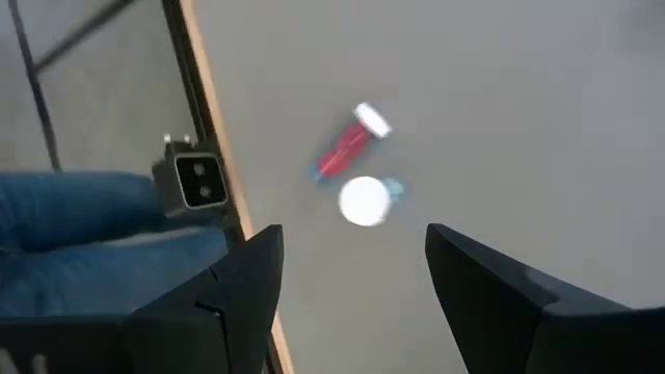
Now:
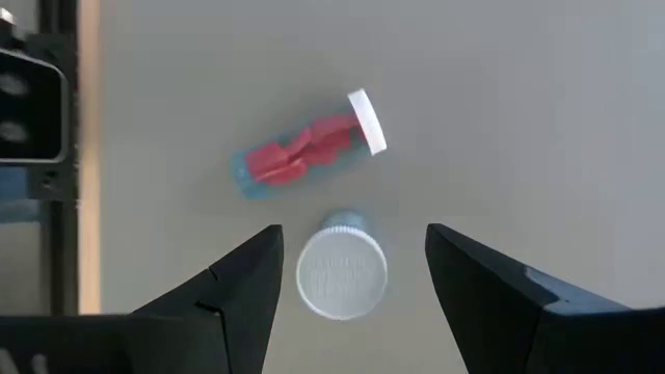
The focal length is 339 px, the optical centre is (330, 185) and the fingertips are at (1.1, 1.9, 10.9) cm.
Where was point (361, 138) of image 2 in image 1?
[370, 134]
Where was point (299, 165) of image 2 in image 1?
[344, 159]
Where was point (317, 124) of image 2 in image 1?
[347, 133]
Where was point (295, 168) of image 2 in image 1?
[342, 162]
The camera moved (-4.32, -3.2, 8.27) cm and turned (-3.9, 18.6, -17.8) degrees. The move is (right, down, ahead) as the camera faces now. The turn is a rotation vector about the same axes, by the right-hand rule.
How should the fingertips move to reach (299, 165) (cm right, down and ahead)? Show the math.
Match in image 1: (344, 159)
Lens distortion: small
With the camera's turn undone = (344, 159) rotated by (3.9, -18.6, 17.8) degrees = (244, 123)
Parallax in x = 244 - 299 = -55 px
Pixels from centre = 244 - 330 = -86 px
Depth = (focal length * move right - pixels from centre * move ahead) / parallax = (339 * (-4.32) - (-86) * 8.27) / (-55) = (-1464.48 - (-711.22)) / (-55) = -753.26 / (-55) = 13.7 cm
Right of the camera = (x - centre x) * depth / focal length = (299 - 330) * 13.7 / 339 = -1.3 cm
Down from the camera = (y - centre y) * depth / focal length = (165 - 185) * 13.7 / 339 = -0.8 cm
From the fingertips = (right, down, depth) - fingertips = (-1.3, -0.8, 13.7) - (1.1, 1.9, 10.9) = (-2.4, -2.7, 2.8) cm
Between the fingers? no
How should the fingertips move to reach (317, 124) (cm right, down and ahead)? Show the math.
Match in image 1: (347, 133)
Lens distortion: small
With the camera's turn undone = (347, 133) rotated by (3.9, -18.6, 17.8) degrees = (256, 98)
Parallax in x = 256 - 317 = -61 px
Pixels from centre = 256 - 330 = -74 px
Depth = (focal length * move right - pixels from centre * move ahead) / parallax = (339 * (-4.32) - (-74) * 8.27) / (-61) = (-1464.48 - (-611.98)) / (-61) = -852.5 / (-61) = 14.0 cm
Right of the camera = (x - centre x) * depth / focal length = (317 - 330) * 14.0 / 339 = -0.5 cm
Down from the camera = (y - centre y) * depth / focal length = (124 - 185) * 14.0 / 339 = -2.5 cm
From the fingertips = (right, down, depth) - fingertips = (-0.5, -2.5, 14.0) - (1.1, 1.9, 10.9) = (-1.6, -4.4, 3.1) cm
Between the fingers? no
